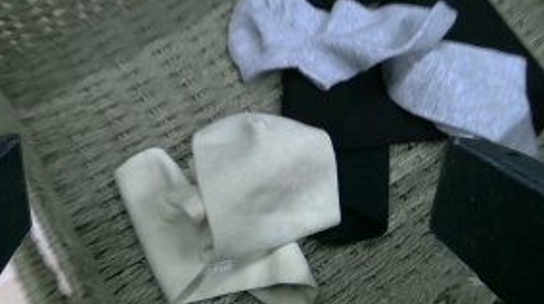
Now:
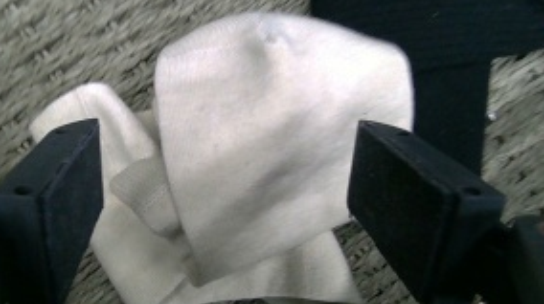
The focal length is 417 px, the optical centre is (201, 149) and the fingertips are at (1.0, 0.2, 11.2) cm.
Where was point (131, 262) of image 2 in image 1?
[168, 260]
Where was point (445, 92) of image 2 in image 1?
[362, 164]
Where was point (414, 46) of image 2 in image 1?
[339, 135]
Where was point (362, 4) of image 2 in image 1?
[309, 113]
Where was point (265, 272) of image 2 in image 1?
[255, 271]
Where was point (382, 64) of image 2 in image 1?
[315, 137]
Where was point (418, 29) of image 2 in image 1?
[341, 126]
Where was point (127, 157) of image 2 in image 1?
[172, 191]
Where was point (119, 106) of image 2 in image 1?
[170, 159]
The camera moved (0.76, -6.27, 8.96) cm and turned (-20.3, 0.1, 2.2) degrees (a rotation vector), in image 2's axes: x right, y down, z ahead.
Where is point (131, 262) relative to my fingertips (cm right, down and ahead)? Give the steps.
Match in image 1: (168, 260)
Lens distortion: small
Without the rotation = (168, 260) rotated by (20.3, -0.1, -2.2) degrees = (170, 111)
Shift in y = 111 - 262 = -151 px
Pixels from centre = 111 - 149 = -38 px
Depth = (focal length · move down - pixels from centre · move ahead) / shift = (417 · (-6.27) - (-38) · 8.96) / (-151) = (-2614.59 - (-340.48)) / (-151) = -2274.11 / (-151) = 15.1 cm
Right of the camera = (x - centre x) · depth / focal length = (131 - 201) · 15.1 / 417 = -2.5 cm
Down from the camera = (y - centre y) · depth / focal length = (262 - 149) · 15.1 / 417 = 4.1 cm
From the fingertips = (right, down, depth) - fingertips = (-2.5, 4.1, 15.1) - (1.0, 0.2, 11.2) = (-3.5, 3.9, 3.9) cm
Between the fingers? no
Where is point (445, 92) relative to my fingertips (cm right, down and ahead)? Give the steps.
Match in image 1: (362, 164)
Lens distortion: small
Without the rotation = (362, 164) rotated by (20.3, -0.1, -2.2) degrees = (368, 5)
Shift in y = 5 - 92 = -87 px
Pixels from centre = 5 - 149 = -144 px
Depth = (focal length · move down - pixels from centre · move ahead) / shift = (417 · (-6.27) - (-144) · 8.96) / (-87) = (-2614.59 - (-1290.24)) / (-87) = -1324.35 / (-87) = 15.2 cm
Right of the camera = (x - centre x) · depth / focal length = (445 - 201) · 15.2 / 417 = 8.9 cm
Down from the camera = (y - centre y) · depth / focal length = (92 - 149) · 15.2 / 417 = -2.1 cm
From the fingertips = (right, down, depth) - fingertips = (8.9, -2.1, 15.2) - (1.0, 0.2, 11.2) = (7.9, -2.3, 4.0) cm
Between the fingers? no
